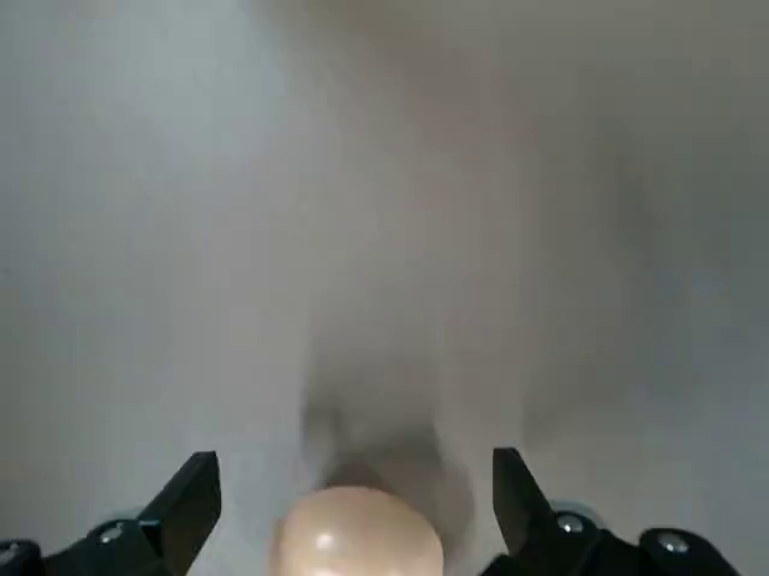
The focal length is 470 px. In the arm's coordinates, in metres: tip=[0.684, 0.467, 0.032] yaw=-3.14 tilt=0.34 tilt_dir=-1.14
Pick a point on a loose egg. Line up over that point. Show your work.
Loose egg: pixel (353, 533)
Going straight down, the gripper lands at: (370, 445)
Error right in the image ≈ 0.000 m
Error up in the image ≈ -0.023 m
Image right, in the arm's axes = (cos(yaw), sin(yaw)) = (cos(-3.14), sin(-3.14)) = (-1.000, -0.002)
Image up, in the arm's axes = (-sin(yaw), cos(yaw)) = (0.002, -1.000)
Move = error right * image right + error up * image up = 0.000 * (-1.000, -0.002) + (-0.023) * (0.002, -1.000) = (0.000, 0.023) m
New position = tip + move = (0.684, 0.467) + (0.000, 0.023) = (0.684, 0.490) m
Distance to move = sqrt(0.000^2 + 0.023^2) = 0.023 m
Lined up before the move (within 0.02 m)? 0.023 >= 0.02, so no
